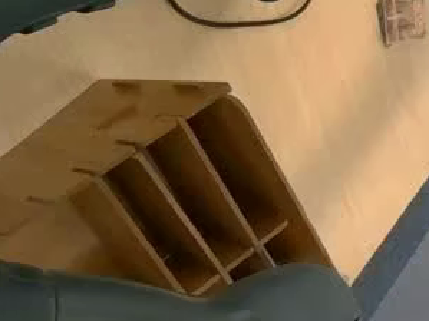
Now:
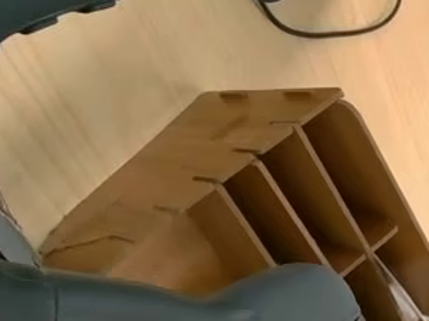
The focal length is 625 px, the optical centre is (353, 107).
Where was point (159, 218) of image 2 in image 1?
[33, 210]
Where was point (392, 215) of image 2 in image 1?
[281, 210]
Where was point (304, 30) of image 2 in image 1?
[210, 20]
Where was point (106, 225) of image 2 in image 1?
out of view
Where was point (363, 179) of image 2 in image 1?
[252, 174]
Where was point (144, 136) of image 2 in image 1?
[30, 124]
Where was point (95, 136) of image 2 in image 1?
out of view
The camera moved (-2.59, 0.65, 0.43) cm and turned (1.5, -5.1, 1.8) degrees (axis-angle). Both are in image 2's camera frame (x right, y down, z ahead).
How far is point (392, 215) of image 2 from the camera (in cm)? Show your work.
Same point in image 1: (281, 210)
Lens distortion: small
With the camera's turn undone = (281, 210) rotated by (-1.5, 5.1, -1.8) degrees = (340, 228)
Shift in x = 340 - 392 = -52 px
Pixels from centre = 340 - 353 = -13 px
Depth = (focal length * move right - pixels from centre * move ahead) / shift = (625 * (-2.59) - (-13) * 0.43) / (-52) = (-1618.75 - (-5.59)) / (-52) = -1613.16 / (-52) = 31.0 cm
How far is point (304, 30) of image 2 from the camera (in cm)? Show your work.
Same point in image 1: (210, 20)
Lens distortion: small
With the camera's turn undone = (210, 20) rotated by (-1.5, 5.1, -1.8) degrees = (266, 41)
Shift in x = 266 - 304 = -38 px
Pixels from centre = 266 - 353 = -87 px
Depth = (focal length * move right - pixels from centre * move ahead) / shift = (625 * (-2.59) - (-87) * 0.43) / (-38) = (-1618.75 - (-37.41)) / (-38) = -1581.34 / (-38) = 41.6 cm
